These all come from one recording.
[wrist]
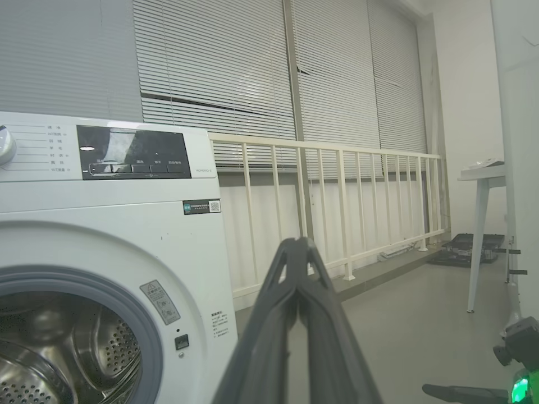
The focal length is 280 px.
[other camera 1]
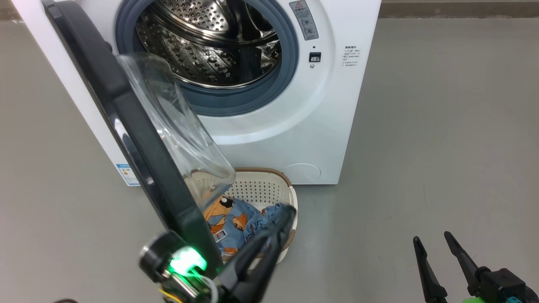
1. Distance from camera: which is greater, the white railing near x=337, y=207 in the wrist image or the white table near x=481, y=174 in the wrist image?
the white railing
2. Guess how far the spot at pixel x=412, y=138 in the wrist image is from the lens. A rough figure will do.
about 8 feet
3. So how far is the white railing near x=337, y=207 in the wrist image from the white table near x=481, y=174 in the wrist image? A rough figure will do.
about 3 feet
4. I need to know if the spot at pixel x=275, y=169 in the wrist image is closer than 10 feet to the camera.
yep
